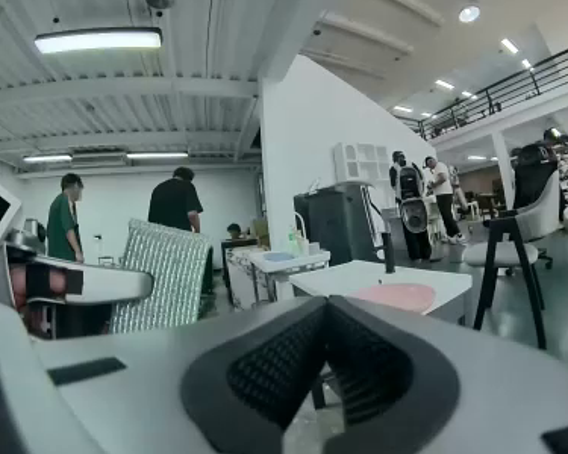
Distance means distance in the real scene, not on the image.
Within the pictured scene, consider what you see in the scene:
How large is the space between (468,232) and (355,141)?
2.77 m

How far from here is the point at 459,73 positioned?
412.0 centimetres

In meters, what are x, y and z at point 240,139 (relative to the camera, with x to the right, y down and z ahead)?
(-0.853, -1.578, 4.067)

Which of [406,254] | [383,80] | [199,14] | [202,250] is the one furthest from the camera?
[383,80]

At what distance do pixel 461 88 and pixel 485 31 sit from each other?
69.16 inches

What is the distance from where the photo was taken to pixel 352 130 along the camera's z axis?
138.40 inches

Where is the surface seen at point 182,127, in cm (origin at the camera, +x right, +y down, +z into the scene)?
(-186.5, -168.0, 377.6)

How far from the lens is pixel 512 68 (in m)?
2.84

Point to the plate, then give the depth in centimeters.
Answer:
[394, 297], 62.1 centimeters

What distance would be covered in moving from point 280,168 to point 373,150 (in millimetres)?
1991

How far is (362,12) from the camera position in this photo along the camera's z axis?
3.59 m

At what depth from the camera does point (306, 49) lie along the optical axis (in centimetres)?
463.8

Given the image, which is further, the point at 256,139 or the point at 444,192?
the point at 256,139

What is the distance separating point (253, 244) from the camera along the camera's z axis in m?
2.93

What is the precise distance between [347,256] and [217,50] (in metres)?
2.49

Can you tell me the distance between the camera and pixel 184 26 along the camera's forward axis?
161.7 centimetres

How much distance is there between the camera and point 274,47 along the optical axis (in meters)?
1.80

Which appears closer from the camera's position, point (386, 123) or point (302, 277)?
point (302, 277)
